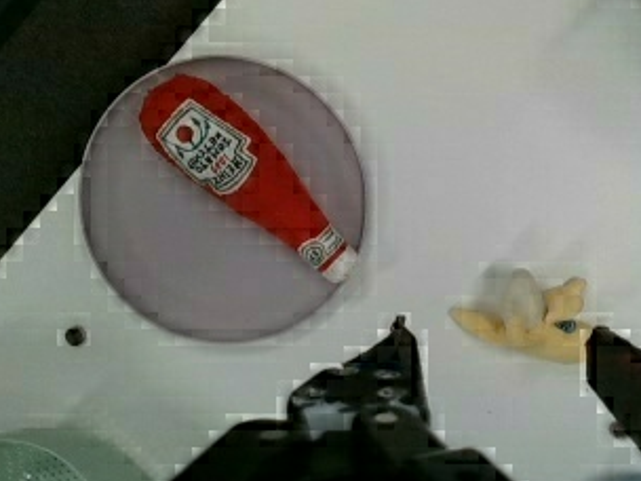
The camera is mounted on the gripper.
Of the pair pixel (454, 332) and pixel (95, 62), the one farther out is pixel (95, 62).
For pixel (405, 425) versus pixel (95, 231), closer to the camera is pixel (405, 425).
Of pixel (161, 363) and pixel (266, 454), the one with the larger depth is pixel (161, 363).
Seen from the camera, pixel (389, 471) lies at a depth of 9.1 cm.
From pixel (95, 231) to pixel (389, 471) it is 54.5 cm.
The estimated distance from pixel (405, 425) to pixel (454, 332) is 48.5 cm.
